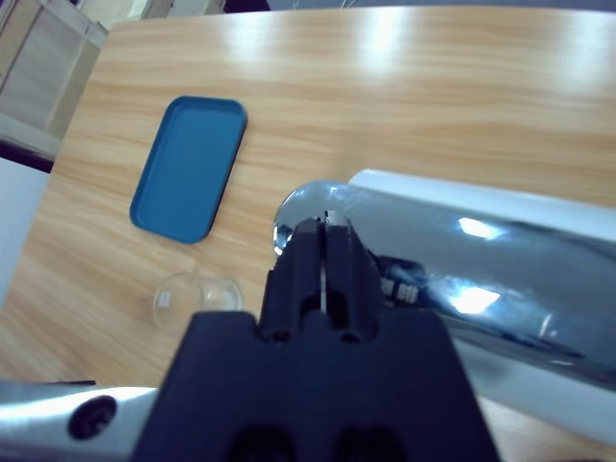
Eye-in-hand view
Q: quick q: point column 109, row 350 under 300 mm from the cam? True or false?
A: False
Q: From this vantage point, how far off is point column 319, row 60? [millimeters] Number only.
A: 407
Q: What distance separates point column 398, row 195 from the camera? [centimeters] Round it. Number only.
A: 12
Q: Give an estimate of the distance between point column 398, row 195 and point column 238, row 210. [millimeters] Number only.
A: 327
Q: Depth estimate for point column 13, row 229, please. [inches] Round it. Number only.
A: 24
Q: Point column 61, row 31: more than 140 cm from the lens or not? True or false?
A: False
